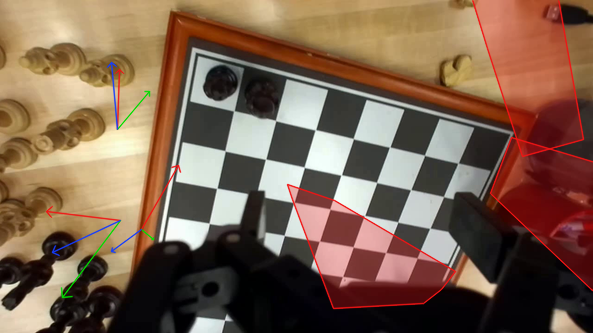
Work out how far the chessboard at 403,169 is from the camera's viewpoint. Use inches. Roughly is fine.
Around 14 inches.
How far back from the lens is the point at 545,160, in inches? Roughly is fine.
Around 14 inches.
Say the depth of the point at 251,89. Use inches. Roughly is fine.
Around 11 inches.
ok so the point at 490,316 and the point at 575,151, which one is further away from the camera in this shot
The point at 575,151.
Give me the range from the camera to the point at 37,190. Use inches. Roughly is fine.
Around 13 inches.
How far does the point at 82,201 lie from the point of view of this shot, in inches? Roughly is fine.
Around 13 inches.
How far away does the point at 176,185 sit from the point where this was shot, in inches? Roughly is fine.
Around 13 inches.
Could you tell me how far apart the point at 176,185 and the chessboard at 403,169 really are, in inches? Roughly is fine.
Around 9 inches.
